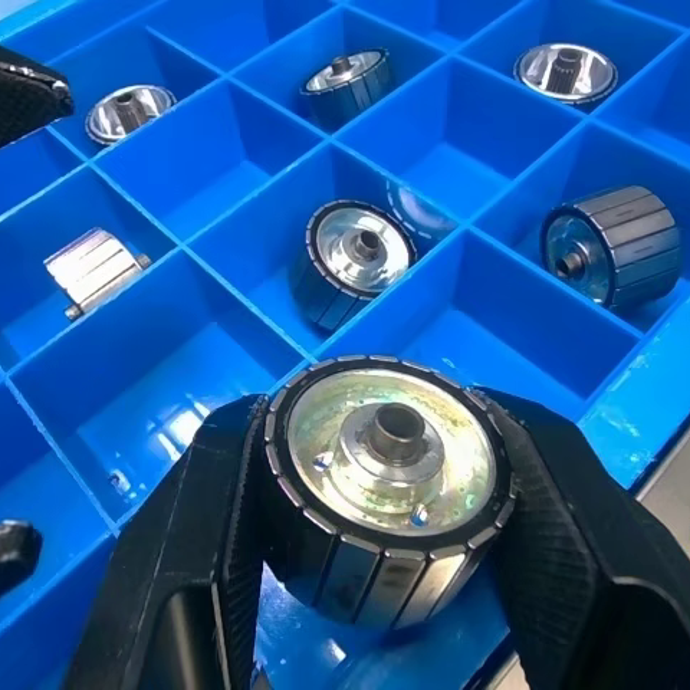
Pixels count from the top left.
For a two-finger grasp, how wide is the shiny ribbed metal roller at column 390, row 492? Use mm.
33 mm

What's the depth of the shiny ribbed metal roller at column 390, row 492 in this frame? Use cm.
7.2 cm

